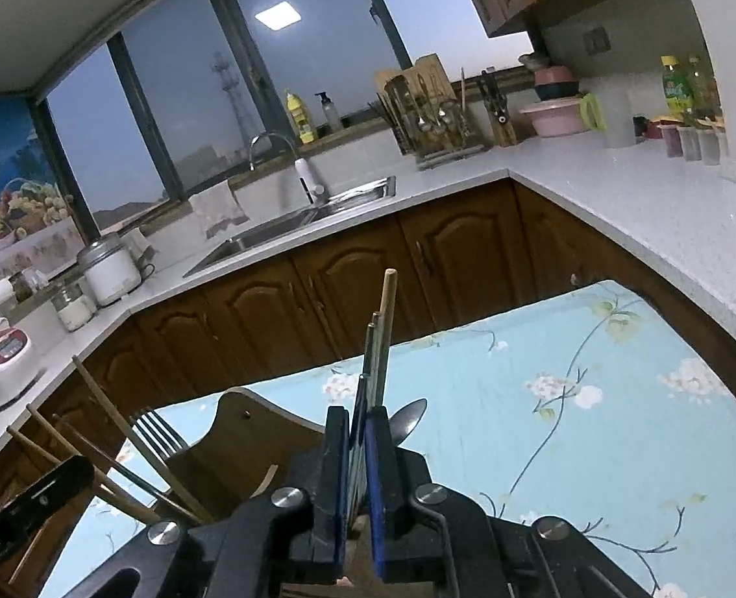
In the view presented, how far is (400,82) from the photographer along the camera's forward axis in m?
1.303

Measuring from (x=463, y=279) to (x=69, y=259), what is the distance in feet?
6.758

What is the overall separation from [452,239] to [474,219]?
91 mm

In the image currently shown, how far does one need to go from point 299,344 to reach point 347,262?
1.150 ft

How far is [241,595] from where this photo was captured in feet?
0.161

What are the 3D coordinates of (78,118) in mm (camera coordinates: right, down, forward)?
(-1666, -1084, 1706)

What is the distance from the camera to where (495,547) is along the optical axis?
6.1 centimetres

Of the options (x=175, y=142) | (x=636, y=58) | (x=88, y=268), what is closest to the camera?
(x=636, y=58)

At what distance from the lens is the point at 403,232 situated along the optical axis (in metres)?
1.180

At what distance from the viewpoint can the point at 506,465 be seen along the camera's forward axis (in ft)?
0.995

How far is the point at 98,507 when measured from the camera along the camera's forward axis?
1.345 ft

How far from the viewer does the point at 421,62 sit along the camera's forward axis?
4.371ft

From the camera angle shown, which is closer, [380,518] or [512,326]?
[380,518]

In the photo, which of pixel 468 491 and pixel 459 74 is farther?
pixel 459 74

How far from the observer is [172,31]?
5.060 ft

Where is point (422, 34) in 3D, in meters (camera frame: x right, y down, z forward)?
(0.257, -1.190, 1.504)

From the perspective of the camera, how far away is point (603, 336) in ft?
1.282

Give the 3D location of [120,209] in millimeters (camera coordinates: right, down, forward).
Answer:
(-1402, -525, 1928)

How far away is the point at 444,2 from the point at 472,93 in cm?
54.1

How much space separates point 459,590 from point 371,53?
192.1cm

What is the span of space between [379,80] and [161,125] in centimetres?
117.4

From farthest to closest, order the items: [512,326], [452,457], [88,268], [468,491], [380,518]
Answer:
[88,268] → [512,326] → [452,457] → [468,491] → [380,518]

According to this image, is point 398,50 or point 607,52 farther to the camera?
point 398,50
